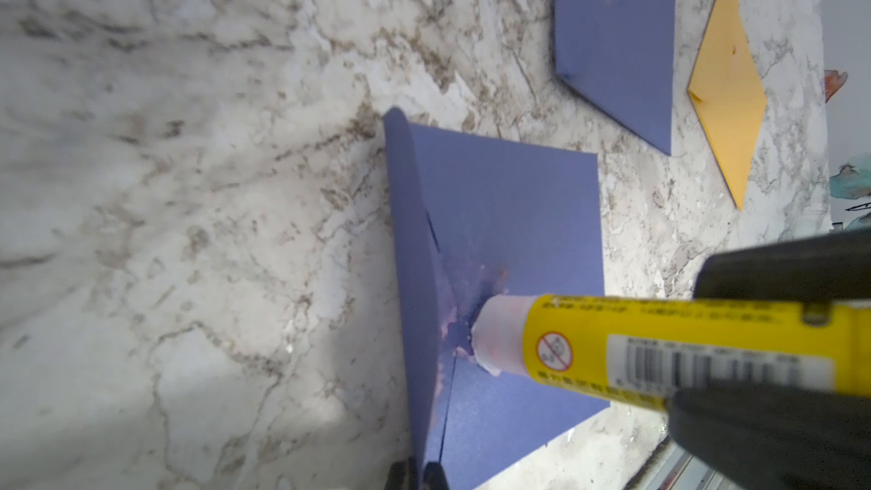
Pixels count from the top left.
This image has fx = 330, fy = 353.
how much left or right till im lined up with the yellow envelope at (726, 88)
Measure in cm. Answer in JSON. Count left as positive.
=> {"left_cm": -22.2}
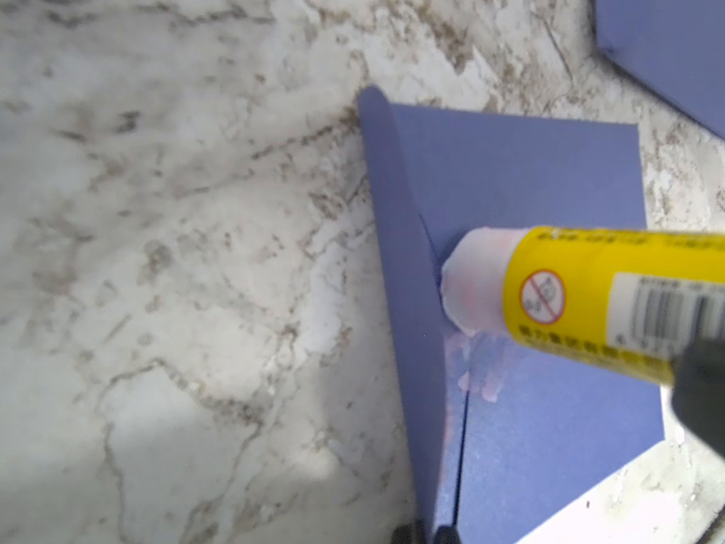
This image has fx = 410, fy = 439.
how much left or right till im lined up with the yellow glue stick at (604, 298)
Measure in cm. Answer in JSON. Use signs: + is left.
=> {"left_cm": -2.9}
